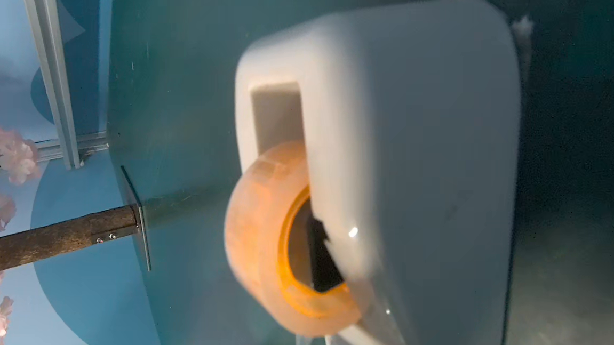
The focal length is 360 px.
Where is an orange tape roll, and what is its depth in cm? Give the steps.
Position in the image: (270, 194)
Opposite edges: (252, 164), (311, 336)
Size in the image = sqrt((311 - 252)**2 + (336 - 164)**2) = 182 px
True size ~ 4.2 cm
Depth = focal length * true size / size in the image = 360 * 4.2 / 182 = 8.3 cm
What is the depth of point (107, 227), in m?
0.658
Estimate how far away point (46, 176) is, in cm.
84.6
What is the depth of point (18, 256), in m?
0.595
